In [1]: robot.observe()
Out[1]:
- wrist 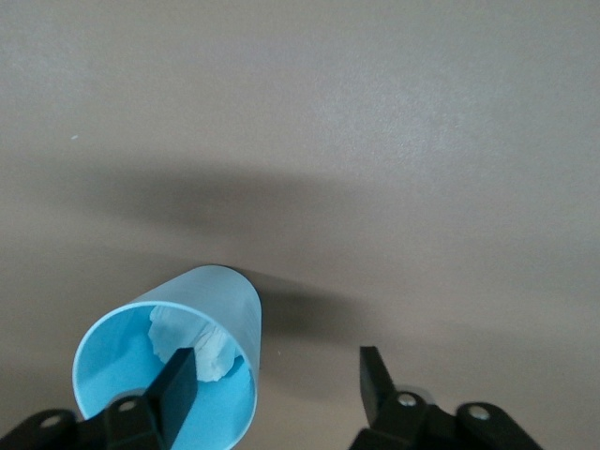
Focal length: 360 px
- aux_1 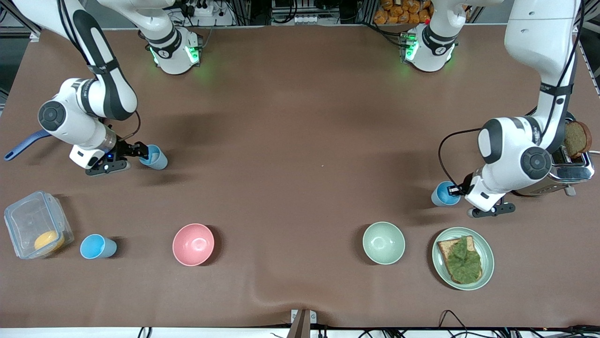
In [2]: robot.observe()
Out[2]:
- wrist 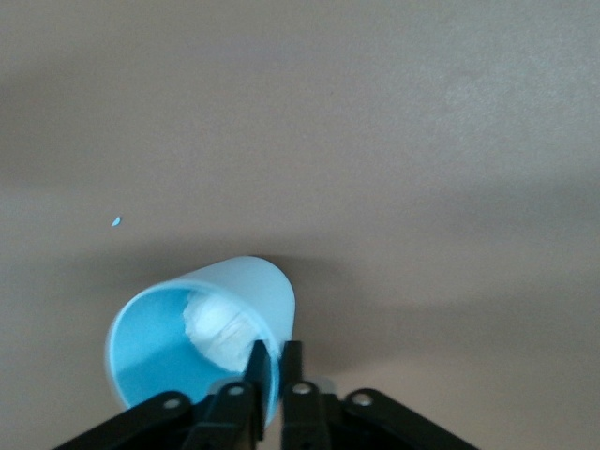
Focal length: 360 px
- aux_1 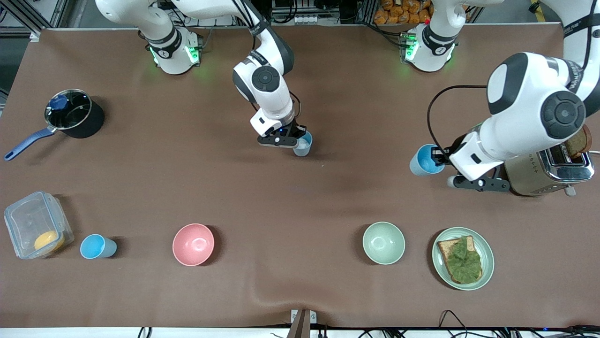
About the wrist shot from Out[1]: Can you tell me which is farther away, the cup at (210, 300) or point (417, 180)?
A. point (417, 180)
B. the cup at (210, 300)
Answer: A
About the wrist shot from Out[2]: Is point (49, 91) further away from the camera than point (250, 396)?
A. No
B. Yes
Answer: B
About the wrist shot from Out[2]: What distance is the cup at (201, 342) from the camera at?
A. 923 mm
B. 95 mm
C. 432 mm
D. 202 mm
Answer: D
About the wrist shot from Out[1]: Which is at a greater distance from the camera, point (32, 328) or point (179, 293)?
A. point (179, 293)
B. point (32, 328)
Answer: B
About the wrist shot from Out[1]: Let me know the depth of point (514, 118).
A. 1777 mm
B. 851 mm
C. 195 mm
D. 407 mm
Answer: C
